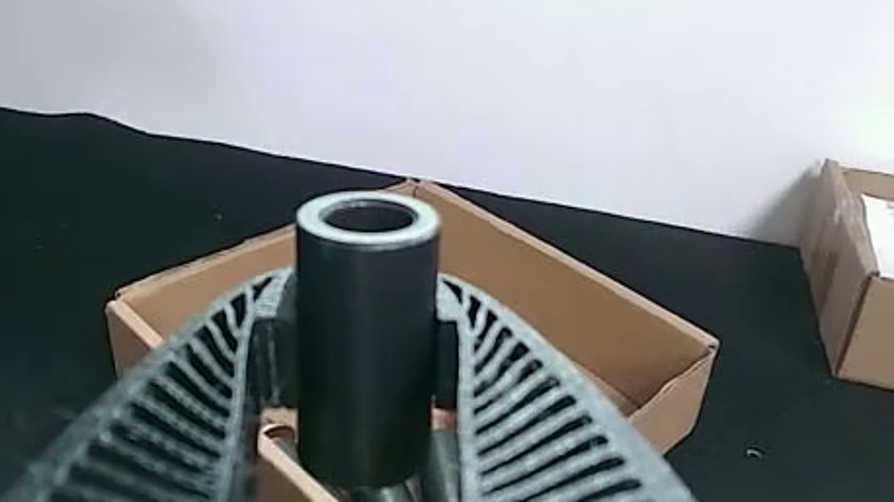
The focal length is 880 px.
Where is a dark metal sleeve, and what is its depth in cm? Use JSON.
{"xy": [367, 247], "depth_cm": 11.2}
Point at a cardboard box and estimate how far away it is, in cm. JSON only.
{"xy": [650, 362], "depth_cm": 33.7}
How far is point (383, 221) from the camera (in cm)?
12.9
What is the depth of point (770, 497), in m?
0.31
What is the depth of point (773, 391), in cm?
36.4
